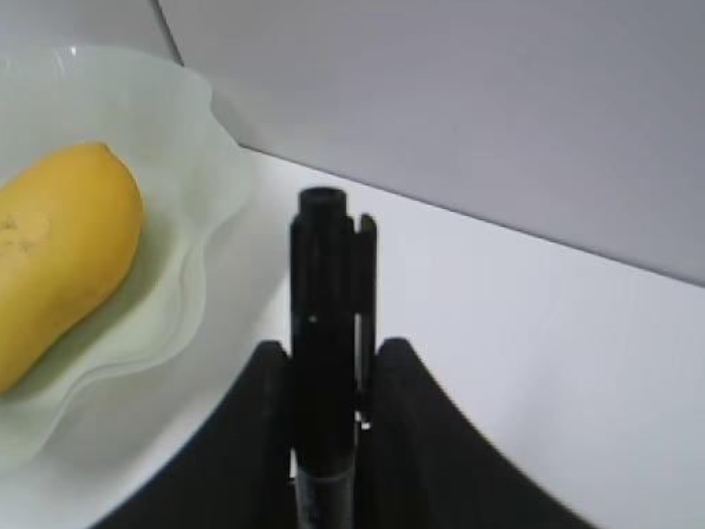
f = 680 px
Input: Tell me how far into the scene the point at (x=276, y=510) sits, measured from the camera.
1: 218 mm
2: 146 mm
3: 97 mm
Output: 3: 97 mm
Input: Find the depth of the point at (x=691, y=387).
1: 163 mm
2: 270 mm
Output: 2: 270 mm
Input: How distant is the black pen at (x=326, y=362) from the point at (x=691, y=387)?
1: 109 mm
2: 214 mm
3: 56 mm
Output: 2: 214 mm
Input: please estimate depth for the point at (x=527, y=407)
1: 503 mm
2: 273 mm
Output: 2: 273 mm
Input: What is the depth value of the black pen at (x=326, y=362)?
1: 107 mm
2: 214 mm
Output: 1: 107 mm
